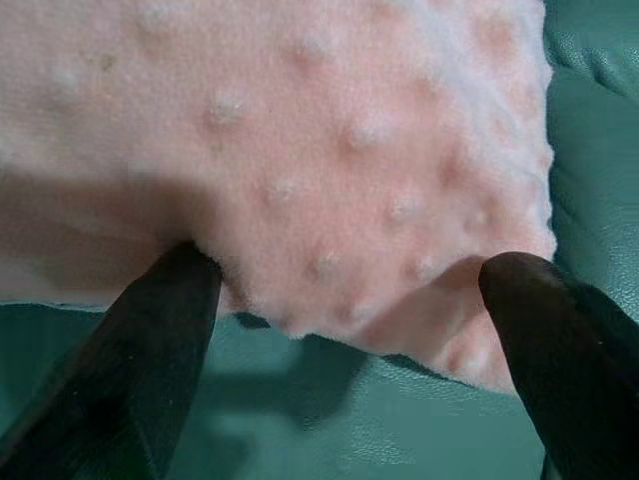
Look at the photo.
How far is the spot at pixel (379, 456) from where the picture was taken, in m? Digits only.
0.168
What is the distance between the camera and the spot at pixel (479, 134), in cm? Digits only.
9.3
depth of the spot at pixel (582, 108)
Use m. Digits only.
0.211
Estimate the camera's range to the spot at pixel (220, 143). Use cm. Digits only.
7.6
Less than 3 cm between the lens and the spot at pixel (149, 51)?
No
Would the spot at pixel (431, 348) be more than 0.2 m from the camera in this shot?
No
